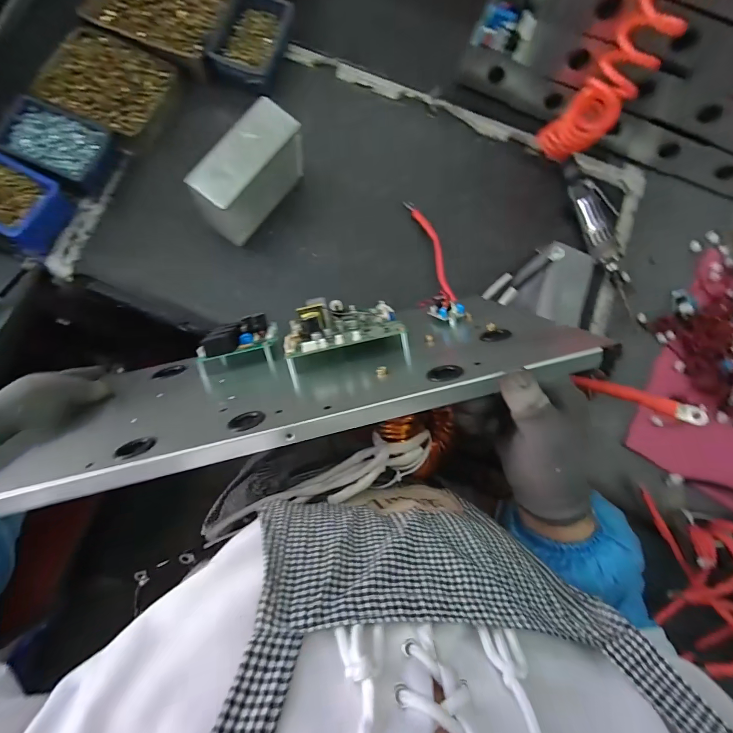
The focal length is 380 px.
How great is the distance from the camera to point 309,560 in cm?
22.9

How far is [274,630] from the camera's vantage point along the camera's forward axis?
0.613 ft

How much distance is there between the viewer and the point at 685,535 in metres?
0.546

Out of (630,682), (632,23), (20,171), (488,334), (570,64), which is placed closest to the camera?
(630,682)

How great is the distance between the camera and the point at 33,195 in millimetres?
549

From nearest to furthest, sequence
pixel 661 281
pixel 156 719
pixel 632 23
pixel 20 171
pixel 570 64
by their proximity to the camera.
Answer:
pixel 156 719 < pixel 632 23 < pixel 20 171 < pixel 570 64 < pixel 661 281

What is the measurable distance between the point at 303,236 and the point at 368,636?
0.562m

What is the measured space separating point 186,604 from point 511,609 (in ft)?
0.607

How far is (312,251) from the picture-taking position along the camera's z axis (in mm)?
616

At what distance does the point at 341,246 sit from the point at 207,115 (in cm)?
30.5

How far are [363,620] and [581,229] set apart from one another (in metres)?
0.698

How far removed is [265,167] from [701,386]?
760mm

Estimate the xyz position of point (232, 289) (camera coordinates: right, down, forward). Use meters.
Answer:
(-0.209, -0.119, 0.588)

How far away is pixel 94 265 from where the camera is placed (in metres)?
0.569

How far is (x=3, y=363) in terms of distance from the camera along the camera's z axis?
55.3cm

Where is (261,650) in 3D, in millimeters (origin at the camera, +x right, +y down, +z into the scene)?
(-50, 134, 179)

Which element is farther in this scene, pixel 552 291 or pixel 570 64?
pixel 570 64

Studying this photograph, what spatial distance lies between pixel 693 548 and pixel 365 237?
0.667 metres

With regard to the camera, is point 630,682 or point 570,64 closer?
point 630,682

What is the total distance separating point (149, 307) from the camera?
0.578 metres

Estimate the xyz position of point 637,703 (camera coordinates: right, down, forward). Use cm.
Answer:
(13.8, 17.2, 19.3)

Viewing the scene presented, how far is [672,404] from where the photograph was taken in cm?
32.5
